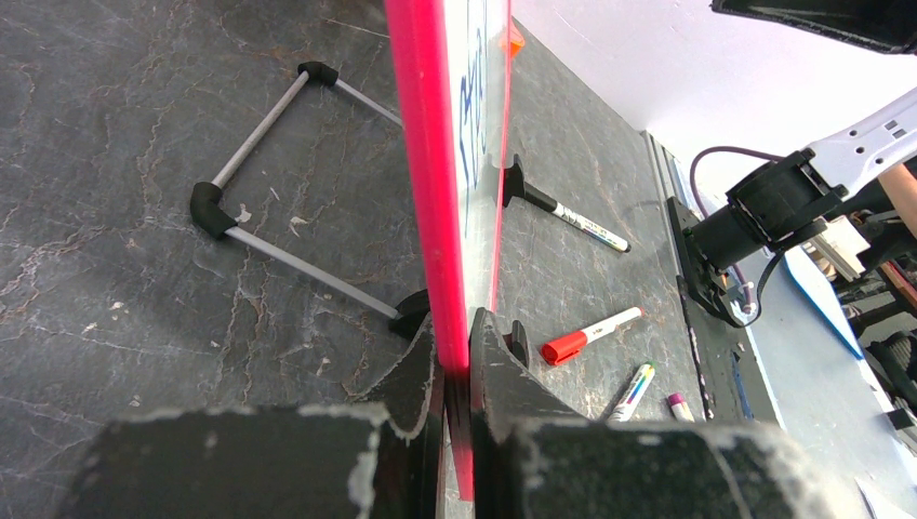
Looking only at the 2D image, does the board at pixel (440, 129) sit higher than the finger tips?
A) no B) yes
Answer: B) yes
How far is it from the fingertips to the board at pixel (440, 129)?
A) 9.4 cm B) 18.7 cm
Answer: A) 9.4 cm
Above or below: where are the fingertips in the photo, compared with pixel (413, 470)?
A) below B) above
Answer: B) above
